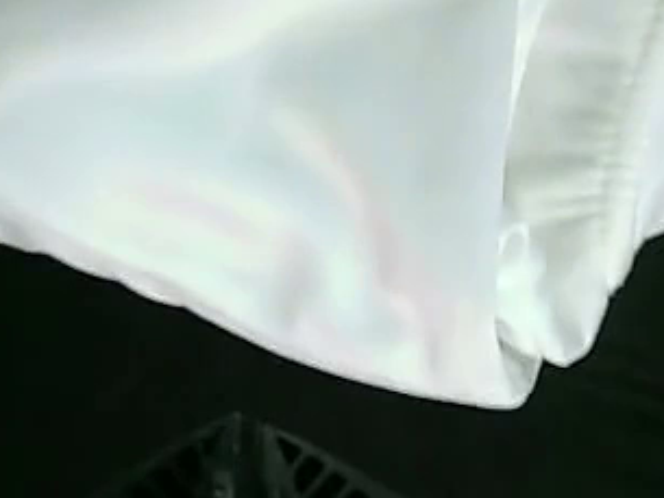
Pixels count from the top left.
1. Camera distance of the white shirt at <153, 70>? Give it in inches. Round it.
7 inches
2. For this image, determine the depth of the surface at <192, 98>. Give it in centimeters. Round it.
18 centimeters
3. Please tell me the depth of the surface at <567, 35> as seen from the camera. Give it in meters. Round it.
0.19 meters
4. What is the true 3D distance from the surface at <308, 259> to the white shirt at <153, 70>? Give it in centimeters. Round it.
5 centimeters
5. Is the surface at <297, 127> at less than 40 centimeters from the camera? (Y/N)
Y
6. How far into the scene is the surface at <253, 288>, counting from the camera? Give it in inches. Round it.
8 inches
